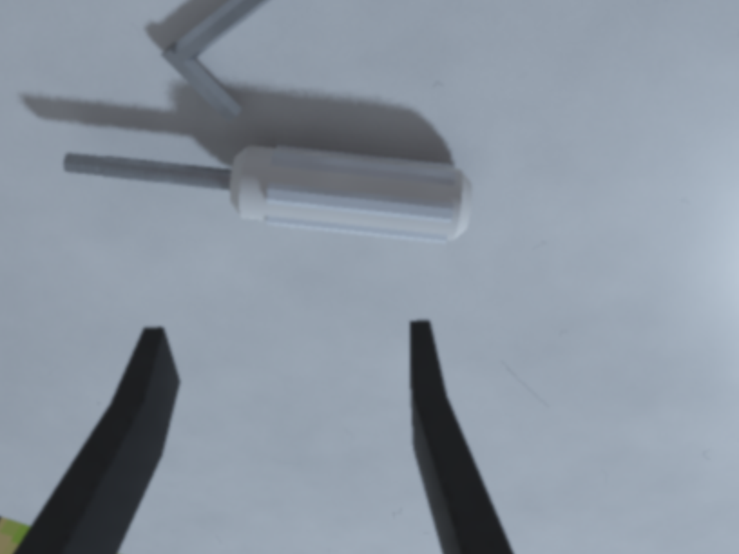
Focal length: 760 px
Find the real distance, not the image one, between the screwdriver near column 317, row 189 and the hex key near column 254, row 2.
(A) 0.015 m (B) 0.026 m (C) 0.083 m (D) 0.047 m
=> (D) 0.047 m
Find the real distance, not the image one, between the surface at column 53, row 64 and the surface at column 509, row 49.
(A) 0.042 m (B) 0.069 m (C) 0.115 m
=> (C) 0.115 m
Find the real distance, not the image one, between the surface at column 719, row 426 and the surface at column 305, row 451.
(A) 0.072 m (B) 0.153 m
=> (B) 0.153 m
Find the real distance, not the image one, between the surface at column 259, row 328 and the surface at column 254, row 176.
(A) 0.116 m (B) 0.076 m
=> (B) 0.076 m
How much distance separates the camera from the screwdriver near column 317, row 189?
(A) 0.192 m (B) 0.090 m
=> (A) 0.192 m
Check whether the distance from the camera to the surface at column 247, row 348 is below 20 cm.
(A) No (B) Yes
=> (A) No
